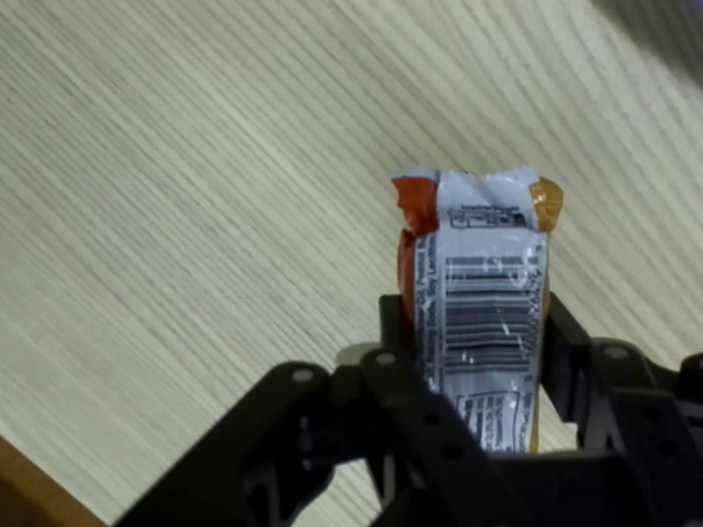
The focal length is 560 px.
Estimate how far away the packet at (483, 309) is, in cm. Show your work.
Actual size ≈ 3.7 cm
Edge pixels: (405, 310), (547, 309)
Apparent size = √((547 − 405)² + (310 − 309)²) = 142 px
Depth = focal length × actual size / apparent size = 560 × 3.7 / 142 = 14.6 cm
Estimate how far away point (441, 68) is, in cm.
19.8
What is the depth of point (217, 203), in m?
0.220
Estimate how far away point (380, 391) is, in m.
0.109
